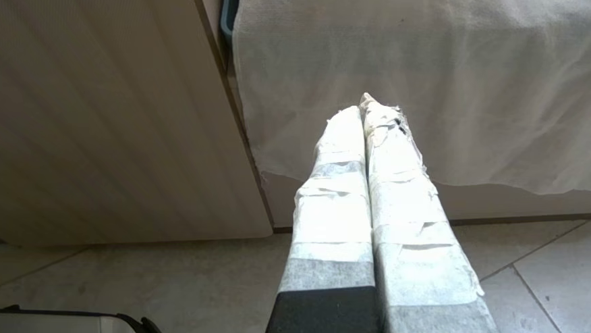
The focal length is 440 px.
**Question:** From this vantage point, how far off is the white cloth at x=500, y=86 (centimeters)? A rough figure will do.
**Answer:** 37 cm

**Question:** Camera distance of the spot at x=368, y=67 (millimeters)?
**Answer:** 361 mm

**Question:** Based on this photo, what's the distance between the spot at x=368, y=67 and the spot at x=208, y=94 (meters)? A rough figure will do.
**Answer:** 0.14 m

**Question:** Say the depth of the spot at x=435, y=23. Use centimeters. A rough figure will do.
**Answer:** 32 cm

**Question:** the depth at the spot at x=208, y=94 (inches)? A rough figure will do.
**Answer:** 15 in

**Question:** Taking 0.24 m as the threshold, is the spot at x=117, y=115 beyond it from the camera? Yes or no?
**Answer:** yes

